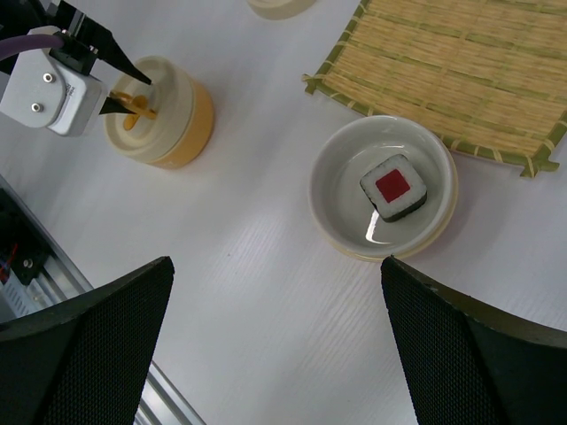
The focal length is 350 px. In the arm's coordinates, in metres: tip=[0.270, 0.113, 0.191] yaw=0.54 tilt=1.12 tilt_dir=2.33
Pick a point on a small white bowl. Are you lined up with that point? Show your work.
Small white bowl: pixel (347, 219)
Going straight down, the gripper lands at: (361, 275)
Offset right in the picture ~ -0.007 m
Offset up in the picture ~ 0.049 m
Picture right, in the arm's axes = (cos(yaw), sin(yaw)) = (cos(0.54), sin(0.54)) = (0.858, 0.514)
Picture up, in the arm's axes = (-sin(yaw), cos(yaw)) = (-0.514, 0.858)
Move = offset right * picture right + offset up * picture up = -0.007 * (0.858, 0.514) + 0.049 * (-0.514, 0.858) = (-0.031, 0.038) m
Goal = tip + move = (0.270, 0.113) + (-0.031, 0.038) = (0.239, 0.151) m
Distance to move = sqrt((-0.031)**2 + 0.038**2) = 0.049 m
Lined up (within 0.02 m)? 0.049 >= 0.02, so no
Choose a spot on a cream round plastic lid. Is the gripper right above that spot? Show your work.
Cream round plastic lid: pixel (152, 137)
Going straight down, the gripper lands at: (361, 275)
Offset right in the picture ~ -0.202 m
Offset up in the picture ~ 0.144 m
Picture right, in the arm's axes = (cos(yaw), sin(yaw)) = (cos(0.54), sin(0.54)) = (0.858, 0.514)
Picture up, in the arm's axes = (-sin(yaw), cos(yaw)) = (-0.514, 0.858)
Move = offset right * picture right + offset up * picture up = -0.202 * (0.858, 0.514) + 0.144 * (-0.514, 0.858) = (-0.247, 0.020) m
Goal = tip + move = (0.270, 0.113) + (-0.247, 0.020) = (0.023, 0.133) m
Distance to move = sqrt((-0.247)**2 + 0.020**2) = 0.248 m
Lined up (within 0.02 m)? 0.248 >= 0.02, so no
